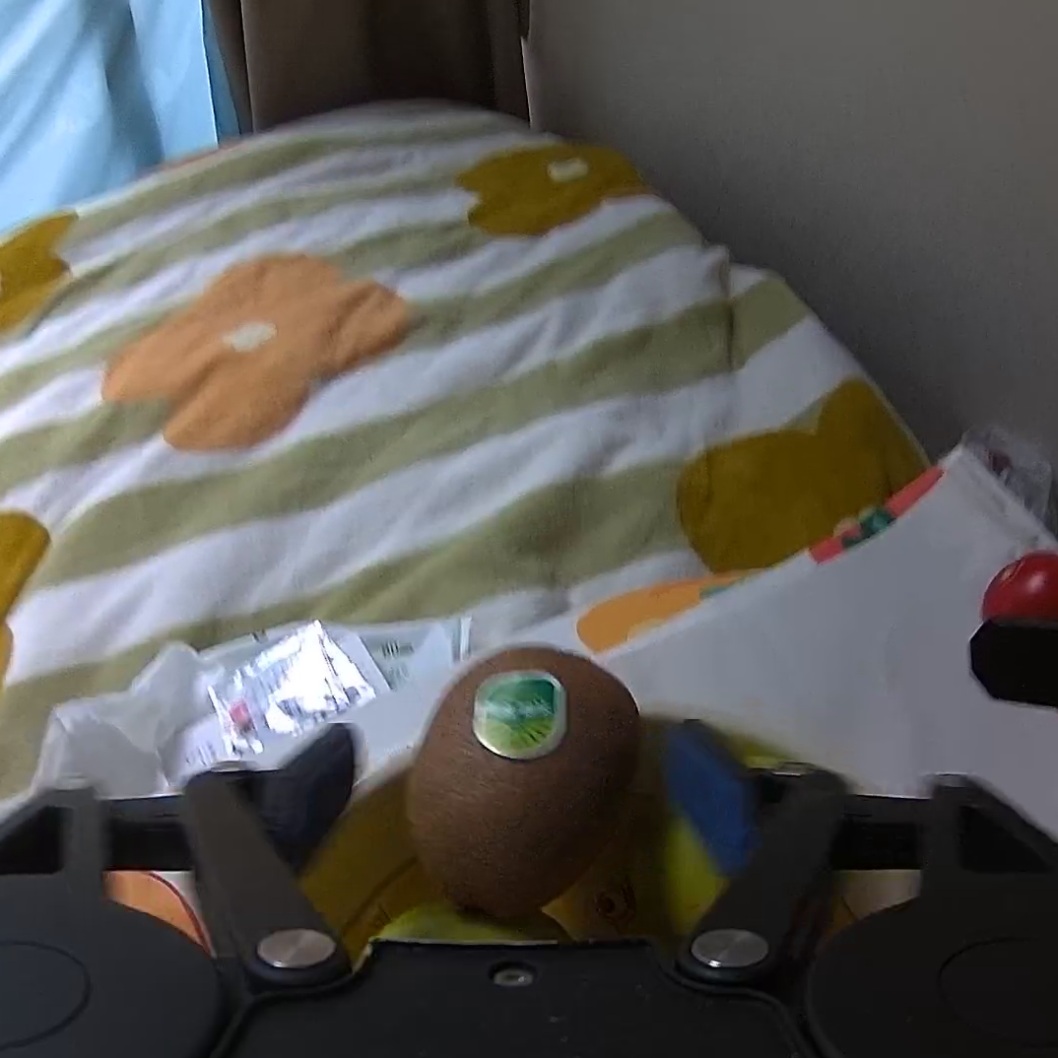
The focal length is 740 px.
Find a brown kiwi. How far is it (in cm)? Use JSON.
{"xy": [506, 832], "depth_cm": 12.6}
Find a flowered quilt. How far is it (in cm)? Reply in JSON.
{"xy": [386, 361], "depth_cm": 61.0}
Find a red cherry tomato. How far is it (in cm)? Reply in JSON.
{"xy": [1048, 587], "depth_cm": 12.7}
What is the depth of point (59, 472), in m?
0.536
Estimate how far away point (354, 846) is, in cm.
17.1
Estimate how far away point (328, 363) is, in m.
0.606
